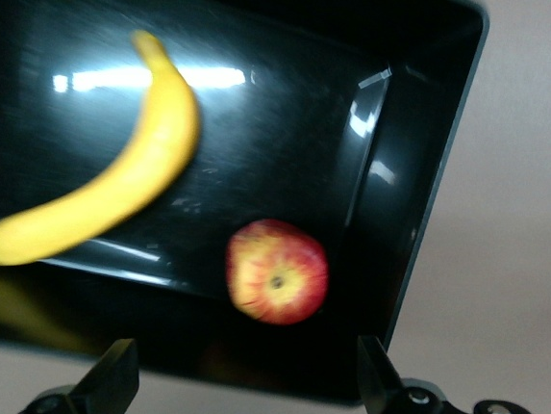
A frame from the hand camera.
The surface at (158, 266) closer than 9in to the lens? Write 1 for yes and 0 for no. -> 0
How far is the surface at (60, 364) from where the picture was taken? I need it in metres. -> 0.304m from the camera.
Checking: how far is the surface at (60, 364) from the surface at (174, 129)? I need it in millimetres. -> They're about 219mm apart.
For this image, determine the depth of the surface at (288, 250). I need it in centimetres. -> Looks like 24.6cm.
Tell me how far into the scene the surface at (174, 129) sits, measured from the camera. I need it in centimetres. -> Somewhere near 25.1cm.
